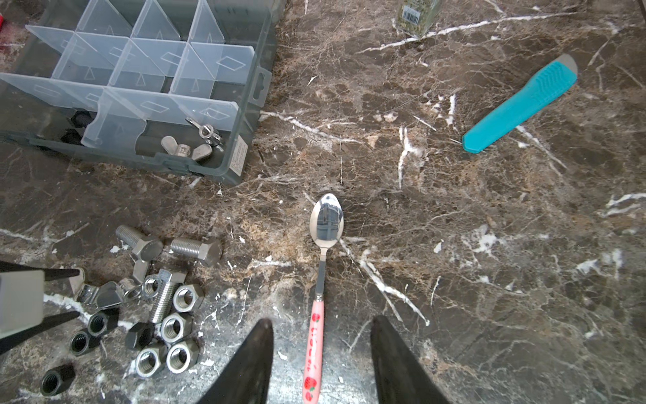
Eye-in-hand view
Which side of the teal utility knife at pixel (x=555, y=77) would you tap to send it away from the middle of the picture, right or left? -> Left.
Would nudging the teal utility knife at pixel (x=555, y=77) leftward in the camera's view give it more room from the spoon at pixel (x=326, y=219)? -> No.
